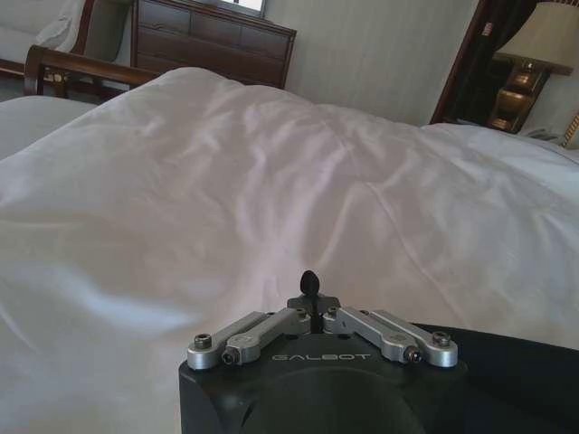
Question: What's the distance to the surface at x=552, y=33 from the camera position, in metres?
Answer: Depth: 1.97 metres.

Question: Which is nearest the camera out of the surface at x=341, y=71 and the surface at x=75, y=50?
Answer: The surface at x=75, y=50 sits closer.

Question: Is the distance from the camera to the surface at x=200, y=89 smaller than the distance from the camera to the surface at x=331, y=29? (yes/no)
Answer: yes

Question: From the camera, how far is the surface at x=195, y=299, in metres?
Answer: The camera is 0.28 metres from the surface at x=195, y=299.

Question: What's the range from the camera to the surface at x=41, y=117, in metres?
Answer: About 1.04 metres.

